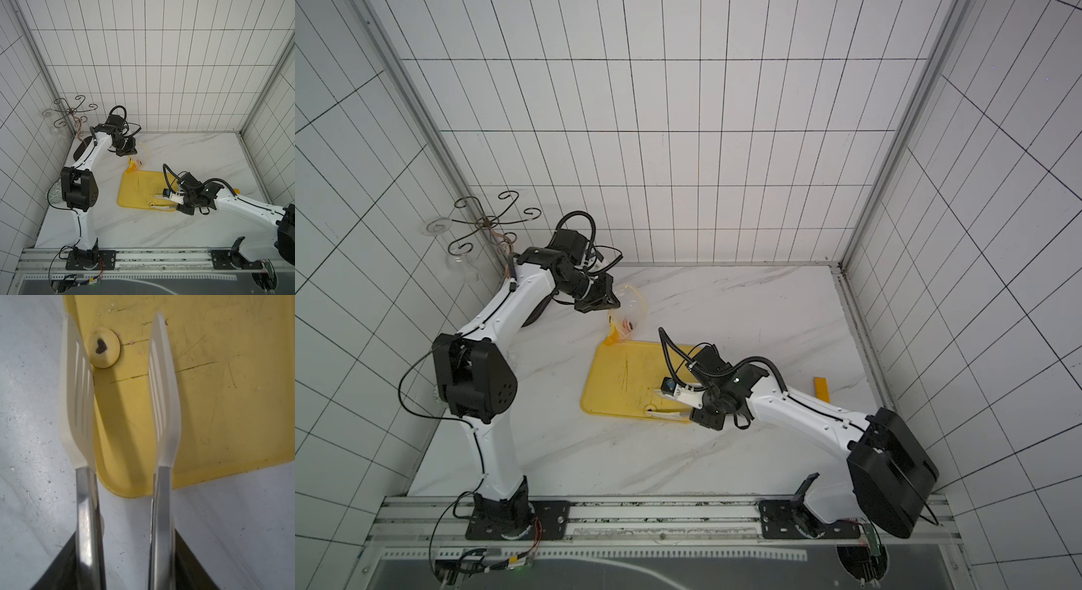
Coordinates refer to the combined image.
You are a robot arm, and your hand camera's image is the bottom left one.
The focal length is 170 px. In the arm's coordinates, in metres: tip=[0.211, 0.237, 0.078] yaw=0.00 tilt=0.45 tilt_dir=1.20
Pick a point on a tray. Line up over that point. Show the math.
Tray: at (227, 409)
Going straight down, the gripper lands at: (115, 495)
Offset right in the picture ≈ 0.112 m
Offset up in the picture ≈ 0.079 m
Picture right, in the arm's axes = (cos(yaw), sin(yaw)) = (cos(0.00), sin(0.00)) = (1.000, 0.000)
Picture up, in the arm's axes = (-sin(yaw), cos(yaw)) = (0.000, 1.000)
Move = offset right × picture right + offset up × picture up = 0.112 × (1.000, 0.000) + 0.079 × (0.000, 1.000) = (0.112, 0.079) m
Target = tip + move = (0.211, 0.237) + (0.112, 0.079) = (0.323, 0.316) m
Length of the move = √(0.112² + 0.079²) = 0.137 m
Already lined up (within 0.02 m)? 0.137 ≥ 0.02, so no
